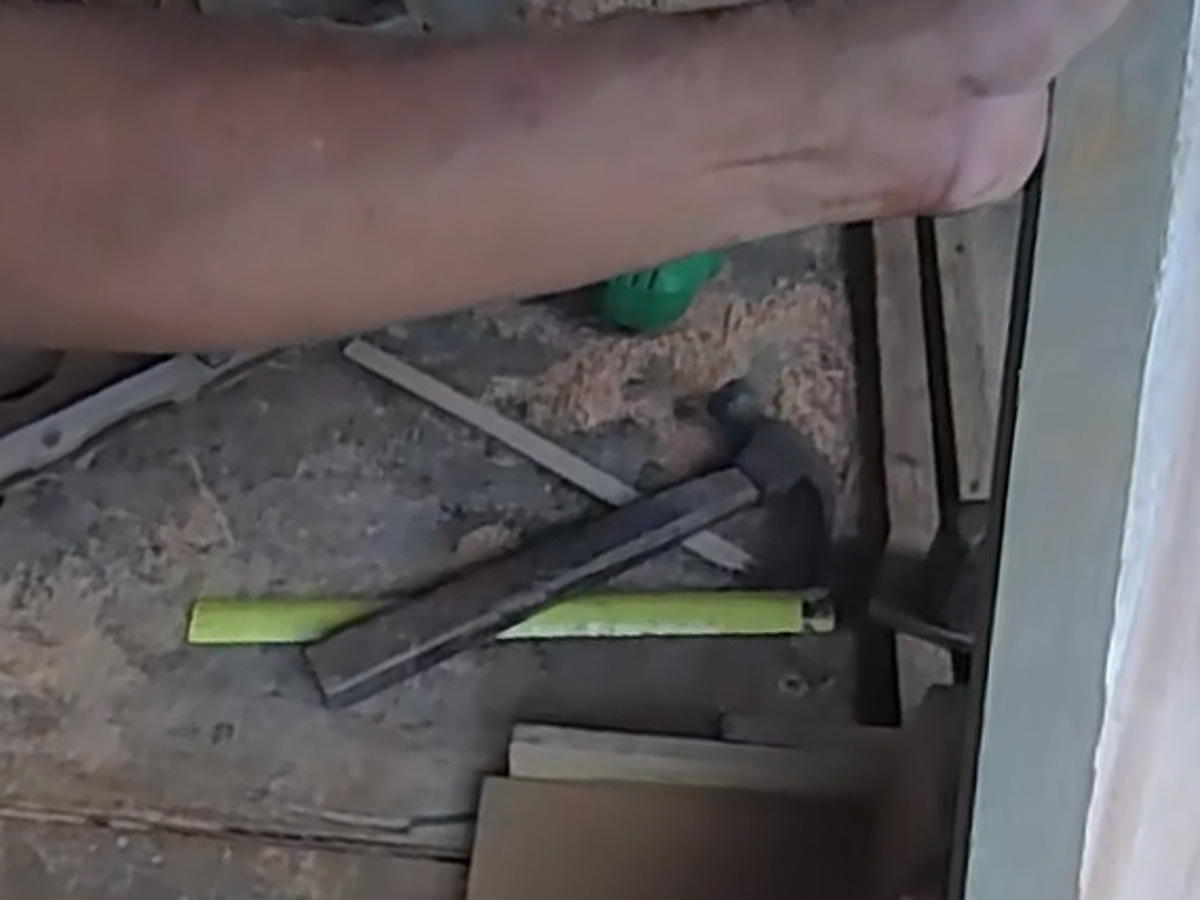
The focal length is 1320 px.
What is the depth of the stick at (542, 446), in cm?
66.5
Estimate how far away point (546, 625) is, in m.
0.60
